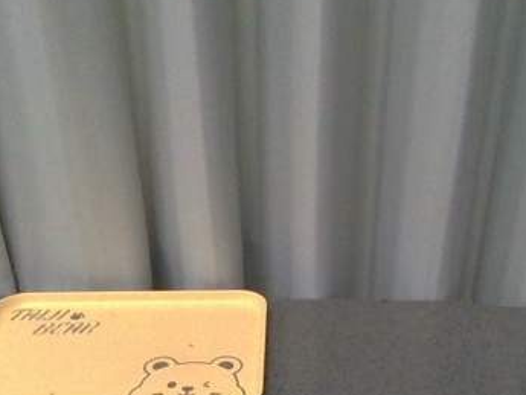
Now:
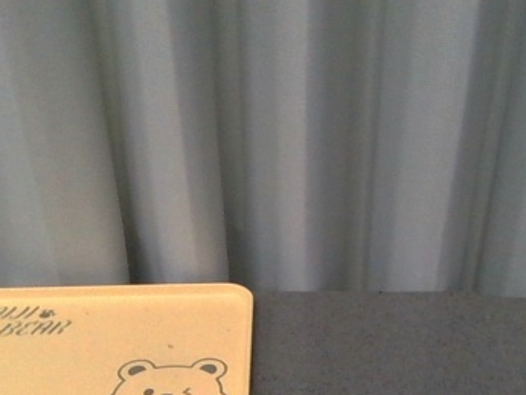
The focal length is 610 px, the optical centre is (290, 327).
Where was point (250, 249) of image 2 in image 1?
[264, 259]
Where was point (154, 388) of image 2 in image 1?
[176, 381]
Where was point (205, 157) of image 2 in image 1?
[224, 174]
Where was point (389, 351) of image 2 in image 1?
[391, 352]
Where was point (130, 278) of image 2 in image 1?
[153, 284]
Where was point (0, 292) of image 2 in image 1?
[34, 295]
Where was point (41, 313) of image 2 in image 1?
[72, 315]
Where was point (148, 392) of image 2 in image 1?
[171, 385]
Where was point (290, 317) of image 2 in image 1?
[300, 321]
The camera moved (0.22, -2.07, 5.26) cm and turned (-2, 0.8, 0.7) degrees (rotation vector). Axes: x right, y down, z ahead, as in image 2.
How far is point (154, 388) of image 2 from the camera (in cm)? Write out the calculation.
Same point in image 1: (176, 381)
Lens distortion: small
With the camera's turn undone = (176, 381) rotated by (2, -0.8, -0.7) degrees = (168, 361)
Parallax in y = 361 - 388 = -27 px
Pixels from centre = 361 - 327 = 34 px
Depth = (focal length × move down - pixels from centre × move ahead) / parallax = (610 × (-2.07) - 34 × 5.26) / (-27) = (-1262.7 - 178.84) / (-27) = -1441.54 / (-27) = 53.4 cm
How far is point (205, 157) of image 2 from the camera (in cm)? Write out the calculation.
Same point in image 1: (224, 174)
Lens distortion: small
With the camera's turn undone = (224, 174) rotated by (2, -0.8, -0.7) degrees = (213, 152)
Parallax in x = 213 - 205 = 8 px, too small to triangulate
Depth by eye ≈ 60.9 cm
